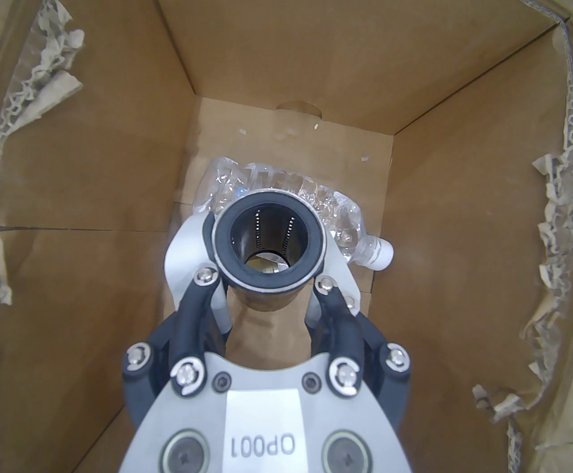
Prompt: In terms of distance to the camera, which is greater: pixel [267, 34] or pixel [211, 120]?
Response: pixel [211, 120]

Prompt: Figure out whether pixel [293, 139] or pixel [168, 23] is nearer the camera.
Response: pixel [168, 23]

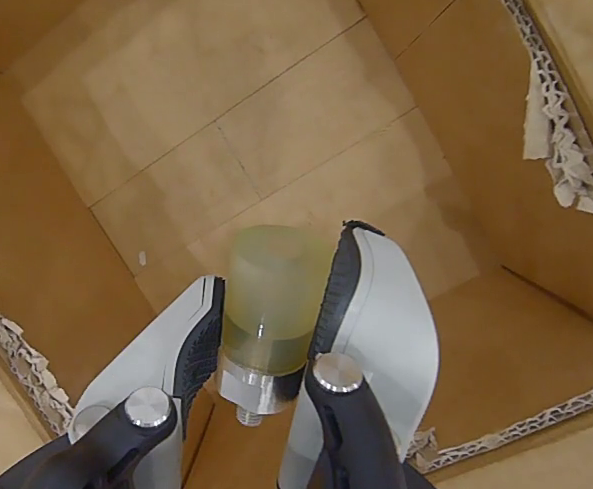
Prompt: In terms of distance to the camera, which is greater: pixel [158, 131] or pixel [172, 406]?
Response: pixel [158, 131]

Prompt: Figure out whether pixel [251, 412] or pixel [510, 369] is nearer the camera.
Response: pixel [251, 412]

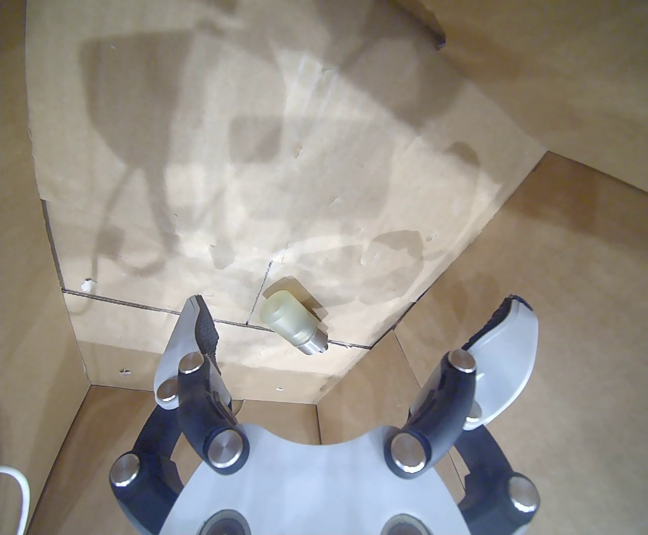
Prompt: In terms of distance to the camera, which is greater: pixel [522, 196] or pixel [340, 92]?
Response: pixel [522, 196]

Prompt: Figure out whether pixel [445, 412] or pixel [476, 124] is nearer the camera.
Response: pixel [445, 412]

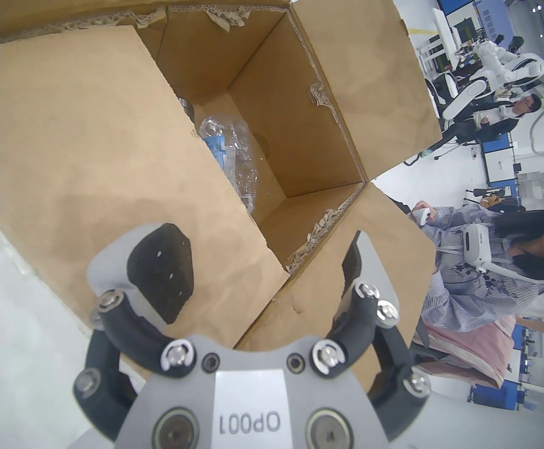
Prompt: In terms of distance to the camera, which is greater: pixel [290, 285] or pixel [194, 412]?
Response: pixel [290, 285]

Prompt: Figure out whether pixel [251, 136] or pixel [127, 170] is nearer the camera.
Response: pixel [127, 170]

